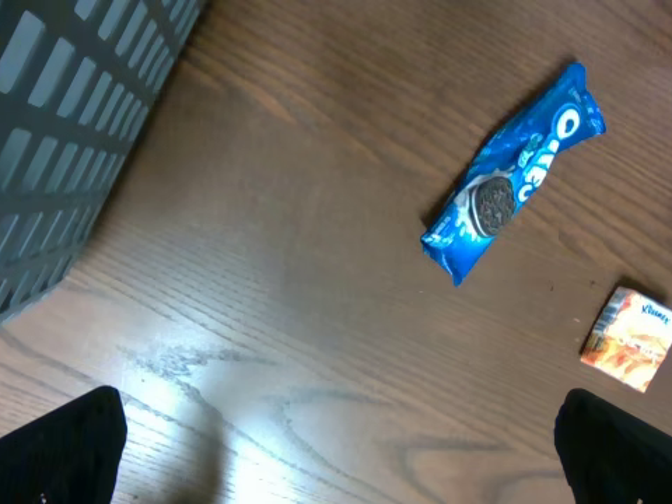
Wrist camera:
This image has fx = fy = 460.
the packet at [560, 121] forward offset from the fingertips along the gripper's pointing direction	11 inches
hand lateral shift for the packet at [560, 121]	7 inches to the right
